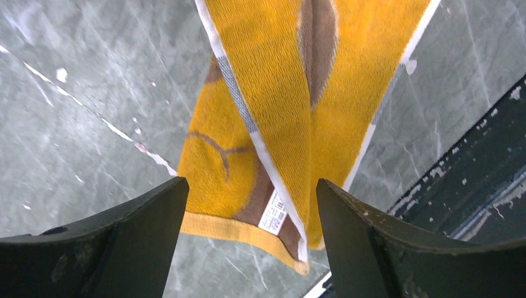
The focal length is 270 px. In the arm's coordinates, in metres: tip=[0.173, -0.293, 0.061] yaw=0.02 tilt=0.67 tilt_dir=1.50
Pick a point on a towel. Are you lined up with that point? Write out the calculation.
Towel: pixel (309, 57)
Where the gripper would land if lowered vertically: (249, 159)
Error right in the picture ≈ 0.041 m
Error up in the picture ≈ 0.073 m
Picture right, in the arm's axes = (cos(yaw), sin(yaw)) = (cos(0.02), sin(0.02)) = (1.000, 0.020)
Picture up, in the arm's axes = (-sin(yaw), cos(yaw)) = (-0.020, 1.000)
Move = error right × picture right + error up × picture up = 0.041 × (1.000, 0.020) + 0.073 × (-0.020, 1.000) = (0.040, 0.074) m
Goal = tip + move = (0.173, -0.293) + (0.040, 0.074) = (0.213, -0.219) m
Length of the move = √(0.040² + 0.074²) = 0.084 m
Lined up (within 0.02 m)? 0.084 ≥ 0.02, so no
